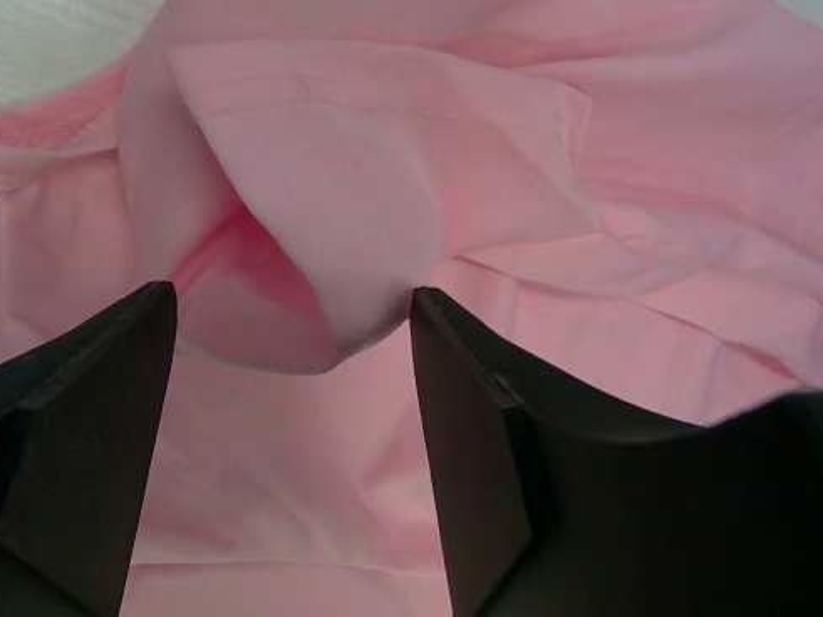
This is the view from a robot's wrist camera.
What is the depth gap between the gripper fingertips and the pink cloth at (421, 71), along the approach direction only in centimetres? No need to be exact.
9 cm.
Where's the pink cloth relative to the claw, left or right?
Right.
